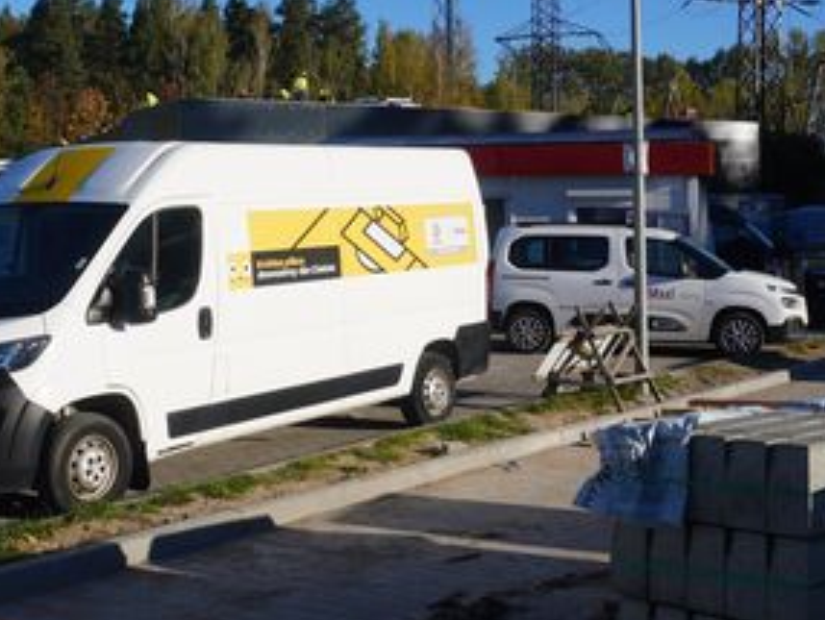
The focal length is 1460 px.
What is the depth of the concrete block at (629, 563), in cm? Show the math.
Endpoints: (630, 521), (626, 596)
Physical size ≈ 29.2 cm
Apparent size = √((630 - 626)² + (596 - 521)²) = 75 px
Depth = focal length × physical size / apparent size = 1460 × 29.2 / 75 = 568.4 cm
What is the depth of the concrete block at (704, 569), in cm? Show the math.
Endpoints: (706, 525), (705, 613)
Physical size ≈ 32.5 cm
Apparent size = √((706 - 705)² + (613 - 525)²) = 88 px
Depth = focal length × physical size / apparent size = 1460 × 32.5 / 88 = 539.2 cm
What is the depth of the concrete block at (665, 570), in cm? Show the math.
Endpoints: (668, 527), (666, 604)
Physical size ≈ 29.3 cm
Apparent size = √((668 - 666)² + (604 - 527)²) = 77 px
Depth = focal length × physical size / apparent size = 1460 × 29.3 / 77 = 555.6 cm
